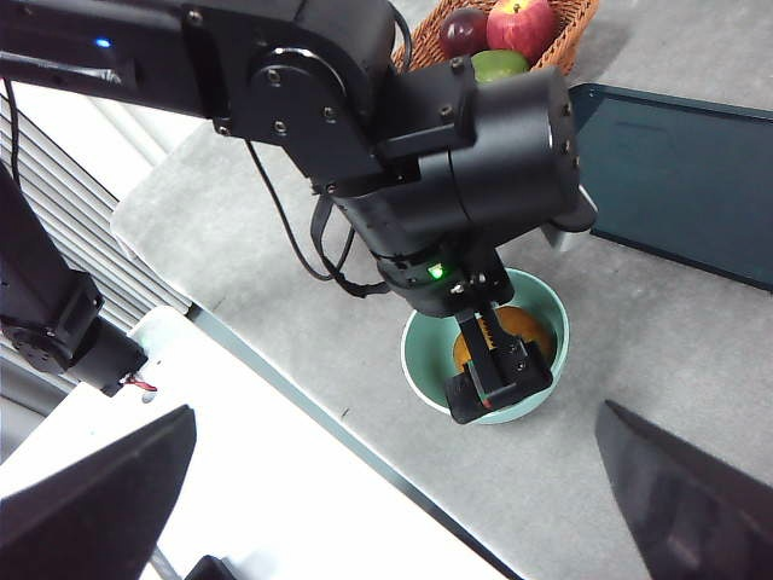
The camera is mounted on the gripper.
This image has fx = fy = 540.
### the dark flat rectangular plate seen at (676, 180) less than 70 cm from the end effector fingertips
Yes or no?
Yes.

